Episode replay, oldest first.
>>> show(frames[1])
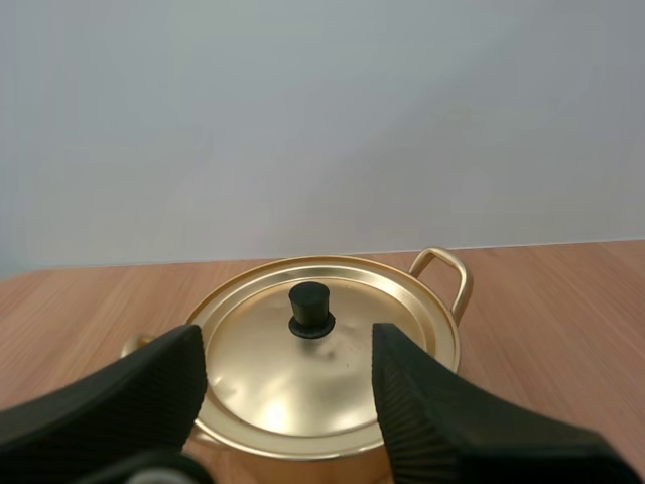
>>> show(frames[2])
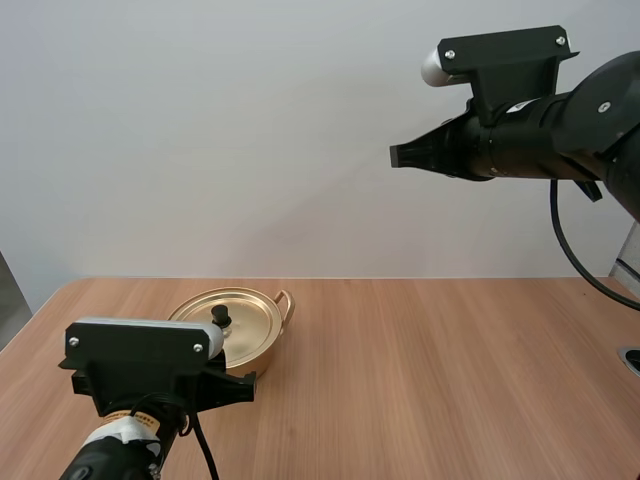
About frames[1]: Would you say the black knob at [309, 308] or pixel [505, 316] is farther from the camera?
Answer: pixel [505, 316]
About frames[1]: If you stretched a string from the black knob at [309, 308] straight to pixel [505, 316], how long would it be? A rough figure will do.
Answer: 0.21 m
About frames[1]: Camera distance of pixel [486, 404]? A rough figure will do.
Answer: 0.07 m
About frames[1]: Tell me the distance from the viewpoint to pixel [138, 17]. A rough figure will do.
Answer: 0.32 m
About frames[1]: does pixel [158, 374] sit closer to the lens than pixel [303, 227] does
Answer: yes
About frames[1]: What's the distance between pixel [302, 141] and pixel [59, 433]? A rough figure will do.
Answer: 0.35 m
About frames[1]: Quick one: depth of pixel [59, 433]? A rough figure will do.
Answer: 0.06 m
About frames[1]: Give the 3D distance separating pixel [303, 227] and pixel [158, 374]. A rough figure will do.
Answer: 0.34 m
